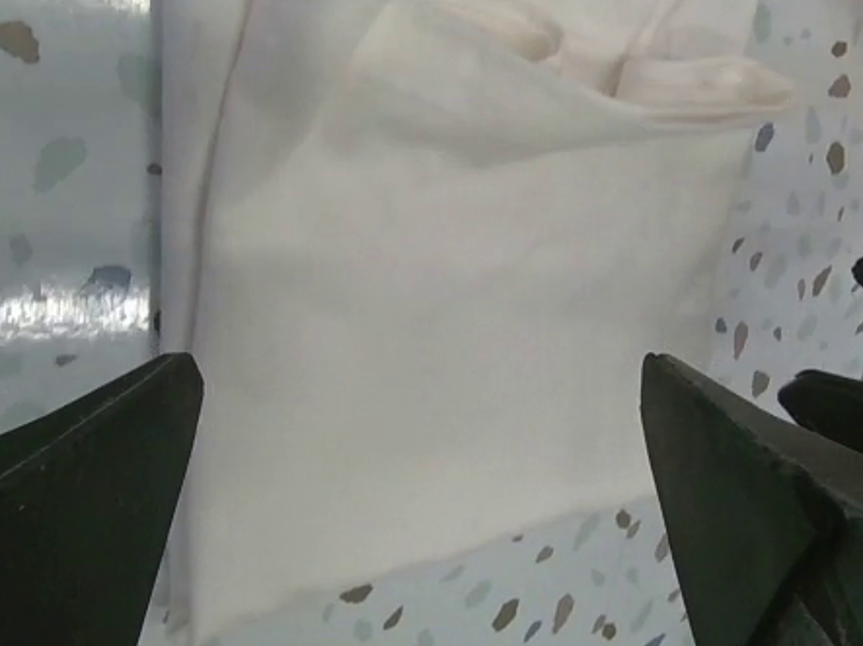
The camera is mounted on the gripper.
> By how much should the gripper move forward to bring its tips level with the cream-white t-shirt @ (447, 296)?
8.5 centimetres
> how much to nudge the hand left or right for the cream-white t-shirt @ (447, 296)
0.5 centimetres right
